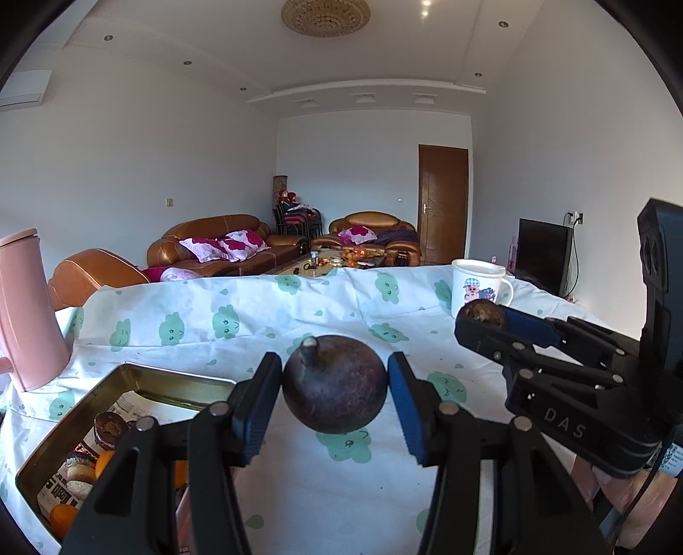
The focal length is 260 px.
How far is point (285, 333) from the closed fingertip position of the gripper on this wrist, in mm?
261

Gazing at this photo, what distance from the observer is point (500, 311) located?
0.152 m

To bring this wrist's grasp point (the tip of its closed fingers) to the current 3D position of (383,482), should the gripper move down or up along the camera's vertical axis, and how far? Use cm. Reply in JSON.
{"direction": "down", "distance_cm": 10.5}

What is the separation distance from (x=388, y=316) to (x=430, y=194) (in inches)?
165.31

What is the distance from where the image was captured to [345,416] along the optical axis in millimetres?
99

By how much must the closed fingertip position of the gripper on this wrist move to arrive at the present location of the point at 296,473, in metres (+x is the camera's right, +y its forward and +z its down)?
(-0.029, 0.030, 0.102)

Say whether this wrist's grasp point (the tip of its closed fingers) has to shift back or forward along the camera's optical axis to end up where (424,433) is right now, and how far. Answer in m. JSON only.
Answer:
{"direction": "back", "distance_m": 0.065}

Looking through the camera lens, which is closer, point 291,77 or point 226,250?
point 226,250

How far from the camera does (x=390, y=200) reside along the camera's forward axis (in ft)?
13.641

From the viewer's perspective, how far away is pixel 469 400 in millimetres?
221

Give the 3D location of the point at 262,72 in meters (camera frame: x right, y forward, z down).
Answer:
(-0.968, 2.477, -2.940)

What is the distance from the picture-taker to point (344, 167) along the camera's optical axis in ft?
13.736

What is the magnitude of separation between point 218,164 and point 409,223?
3.113 m

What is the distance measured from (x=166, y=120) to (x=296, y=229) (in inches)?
104.13

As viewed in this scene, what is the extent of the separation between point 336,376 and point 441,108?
486.3 centimetres

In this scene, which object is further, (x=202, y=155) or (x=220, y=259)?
(x=202, y=155)

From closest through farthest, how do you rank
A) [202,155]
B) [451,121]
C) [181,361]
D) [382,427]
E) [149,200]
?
1. [382,427]
2. [181,361]
3. [149,200]
4. [202,155]
5. [451,121]

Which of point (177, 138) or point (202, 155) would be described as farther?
point (202, 155)

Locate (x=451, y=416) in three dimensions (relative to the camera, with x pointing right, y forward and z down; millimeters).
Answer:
(36, 68, 39)

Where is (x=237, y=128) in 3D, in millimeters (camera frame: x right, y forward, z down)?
(-1476, 3211, -2493)

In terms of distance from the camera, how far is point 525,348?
10.4 centimetres

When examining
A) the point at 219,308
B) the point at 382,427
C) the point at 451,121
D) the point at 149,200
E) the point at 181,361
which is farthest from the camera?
the point at 451,121

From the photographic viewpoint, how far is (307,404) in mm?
100

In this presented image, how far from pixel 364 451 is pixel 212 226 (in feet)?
10.321

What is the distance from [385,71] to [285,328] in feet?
12.654

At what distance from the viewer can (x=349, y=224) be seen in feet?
13.278

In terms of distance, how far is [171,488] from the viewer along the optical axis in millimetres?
48
